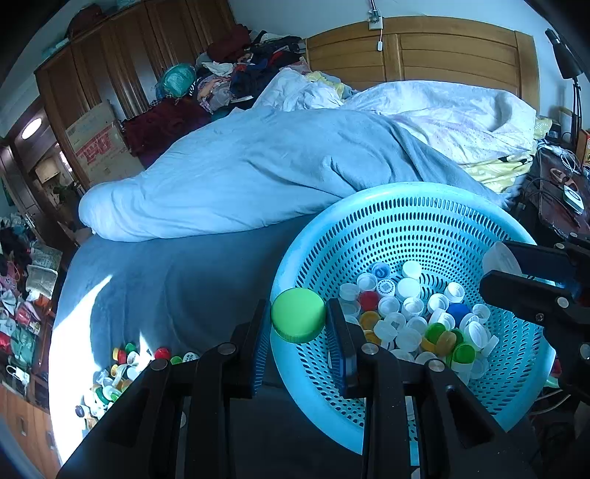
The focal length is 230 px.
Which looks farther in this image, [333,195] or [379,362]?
[333,195]

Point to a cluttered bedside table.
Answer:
[561, 199]

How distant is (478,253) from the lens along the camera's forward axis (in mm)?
267

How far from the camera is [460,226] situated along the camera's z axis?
0.920ft

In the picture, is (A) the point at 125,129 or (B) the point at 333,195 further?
(A) the point at 125,129

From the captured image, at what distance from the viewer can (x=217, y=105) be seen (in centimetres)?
134.0

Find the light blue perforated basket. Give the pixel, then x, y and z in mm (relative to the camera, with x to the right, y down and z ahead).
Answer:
(398, 228), at (163, -33, 332)

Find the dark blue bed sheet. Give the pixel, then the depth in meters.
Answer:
(177,287), 0.451 meters

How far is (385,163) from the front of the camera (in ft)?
1.407

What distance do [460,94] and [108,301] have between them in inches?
50.96

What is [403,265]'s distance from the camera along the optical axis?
329 millimetres

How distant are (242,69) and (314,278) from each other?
1586mm

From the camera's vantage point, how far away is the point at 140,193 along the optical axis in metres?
0.727

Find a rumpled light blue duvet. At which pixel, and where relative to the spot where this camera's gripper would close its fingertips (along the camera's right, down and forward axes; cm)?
(280, 173), offset (-3.5, -21.7, 39.0)

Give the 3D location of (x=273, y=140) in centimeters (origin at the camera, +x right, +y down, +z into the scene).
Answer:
(-6.7, -33.9, 64.3)

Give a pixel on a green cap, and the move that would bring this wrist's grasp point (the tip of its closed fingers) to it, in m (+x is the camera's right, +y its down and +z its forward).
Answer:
[298, 320], offset (0.001, -0.001, -0.024)

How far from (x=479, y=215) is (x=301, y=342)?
0.319m

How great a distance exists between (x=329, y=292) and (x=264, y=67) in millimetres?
1490

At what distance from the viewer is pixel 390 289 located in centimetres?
30.8

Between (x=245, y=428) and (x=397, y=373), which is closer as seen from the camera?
(x=397, y=373)

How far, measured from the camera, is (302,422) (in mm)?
218

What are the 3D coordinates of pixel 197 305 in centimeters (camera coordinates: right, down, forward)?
(-18.9, 10.7, 40.1)
